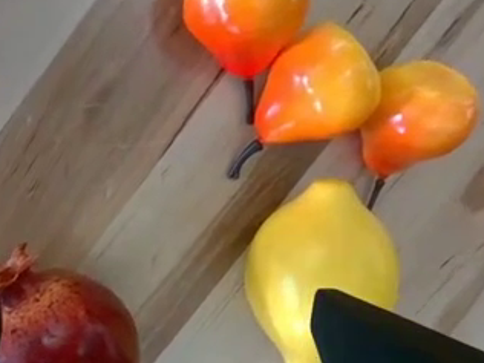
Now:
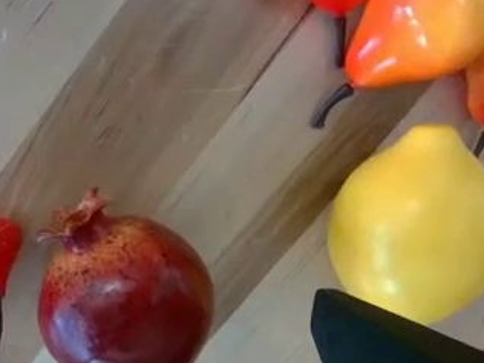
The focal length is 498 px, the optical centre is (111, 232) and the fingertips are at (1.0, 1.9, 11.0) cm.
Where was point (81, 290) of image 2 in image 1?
[10, 349]
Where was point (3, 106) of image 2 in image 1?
out of view
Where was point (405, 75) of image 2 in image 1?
[305, 135]
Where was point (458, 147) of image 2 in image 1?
[352, 200]
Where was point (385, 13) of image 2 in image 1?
[285, 81]
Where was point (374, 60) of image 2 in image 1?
[278, 122]
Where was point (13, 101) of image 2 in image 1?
out of view
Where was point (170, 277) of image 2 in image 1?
[95, 333]
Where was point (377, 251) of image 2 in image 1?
[287, 293]
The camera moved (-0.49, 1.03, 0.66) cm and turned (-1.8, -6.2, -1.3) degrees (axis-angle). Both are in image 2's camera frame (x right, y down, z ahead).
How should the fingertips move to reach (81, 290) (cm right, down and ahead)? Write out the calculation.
Match in image 1: (10, 349)
Lens distortion: small
With the camera's turn undone = (10, 349) rotated by (1.8, 6.2, 1.3) degrees = (63, 329)
Parallax in y = 329 - 290 = 39 px
Pixels from centre = 329 - 232 = 97 px
Depth = (focal length × move down - pixels from centre × move ahead) / parallax = (498 × 1.03 - 97 × 0.66) / 39 = (512.94 - 64.02) / 39 = 448.92 / 39 = 11.5 cm
Right of the camera = (x - centre x) × depth / focal length = (81 - 111) × 11.5 / 498 = -0.7 cm
Down from the camera = (y - centre y) × depth / focal length = (290 - 232) × 11.5 / 498 = 1.3 cm
From the fingertips = (right, down, depth) - fingertips = (-0.7, 1.3, 11.5) - (1.0, 1.9, 11.0) = (-1.7, -0.6, 0.5) cm
Is that point where the fingertips would close? maybe
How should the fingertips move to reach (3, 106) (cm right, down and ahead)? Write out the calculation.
Match in image 1: out of view, so can't triangulate
Depth by eye ≈ 14.0 cm
Right of the camera = (x - centre x) × depth / focal length = (3 - 111) × 14.0 / 498 = -3.0 cm
Down from the camera = (y - centre y) × depth / focal length = (106 - 232) × 14.0 / 498 = -3.5 cm
From the fingertips = (right, down, depth) - fingertips = (-3.0, -3.5, 14.0) - (1.0, 1.9, 11.0) = (-4.0, -5.4, 3.0) cm
Is that point where the fingertips would close? no
